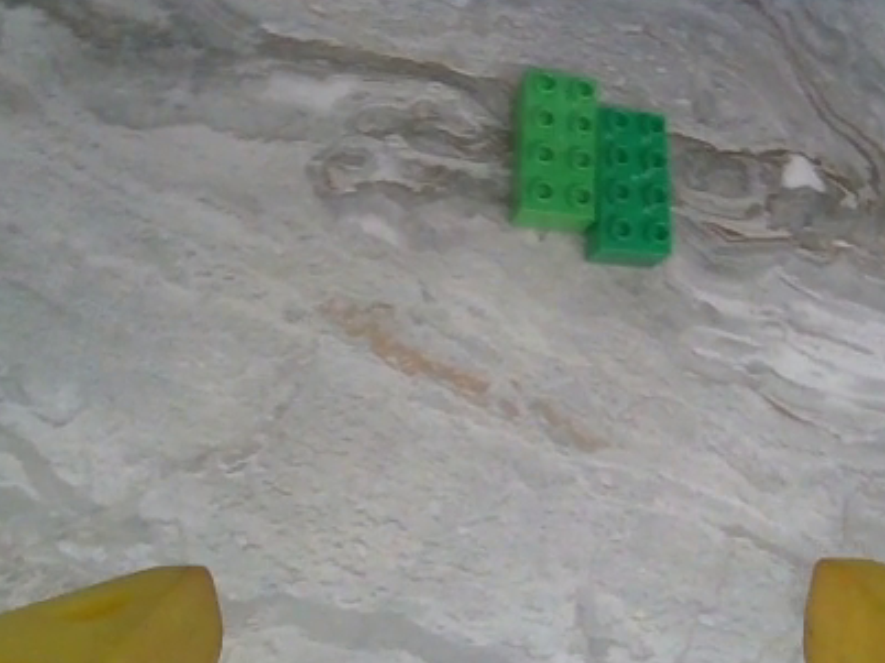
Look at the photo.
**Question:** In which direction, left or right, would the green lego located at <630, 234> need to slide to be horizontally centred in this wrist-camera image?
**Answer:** left

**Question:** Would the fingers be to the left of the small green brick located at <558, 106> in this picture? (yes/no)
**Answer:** yes

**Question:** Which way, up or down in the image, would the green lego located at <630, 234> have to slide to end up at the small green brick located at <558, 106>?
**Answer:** up

